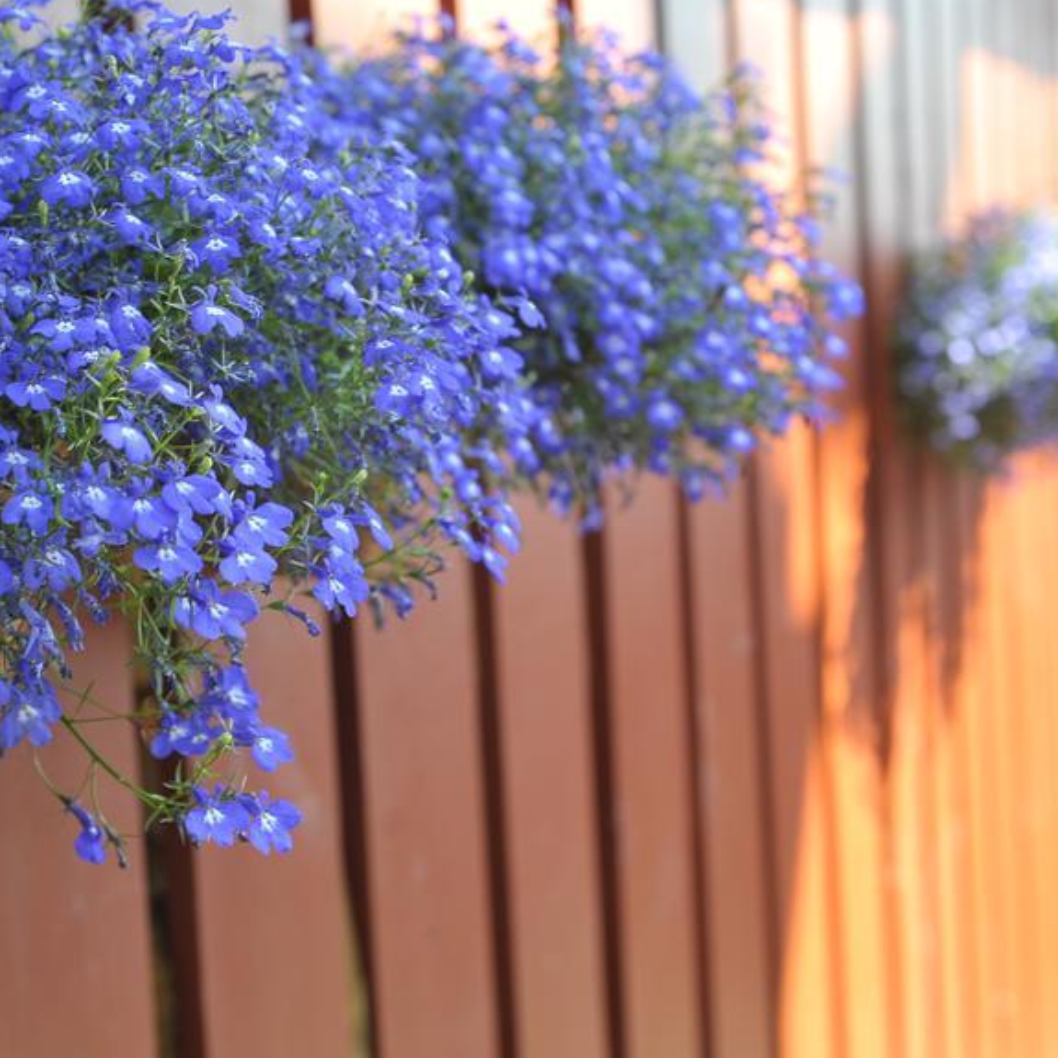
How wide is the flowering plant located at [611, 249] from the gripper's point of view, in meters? 0.41 m
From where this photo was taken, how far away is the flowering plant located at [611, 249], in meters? 1.68 m
